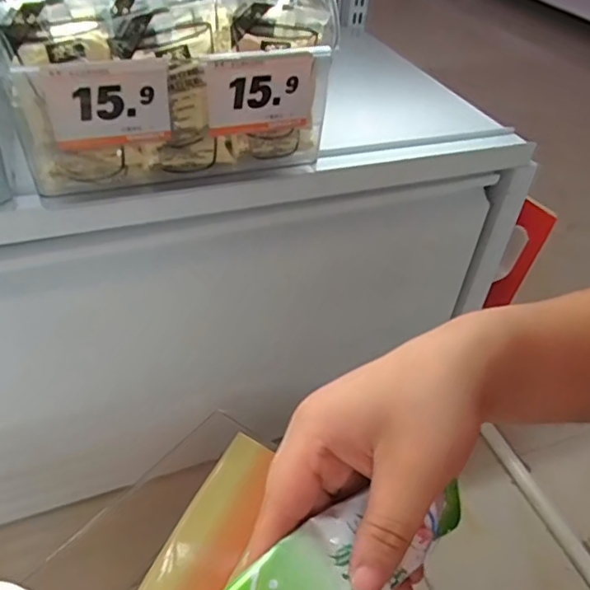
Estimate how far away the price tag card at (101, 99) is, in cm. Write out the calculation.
Opposite edges: (33, 84), (167, 74)
Actual size ≈ 9.4 cm
Apparent size = √((167 - 33)² + (84 - 74)²) = 134 px
Focal length ≈ 560 px
Distance = focal length · actual size / apparent size = 560 · 9.4 / 134 = 39.3 cm
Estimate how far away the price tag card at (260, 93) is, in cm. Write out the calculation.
Opposite edges: (207, 93), (314, 93)
Actual size ≈ 8.3 cm
Apparent size = 314 - 207 = 107 px
Distance = focal length · actual size / apparent size = 560 · 8.3 / 107 = 43.4 cm
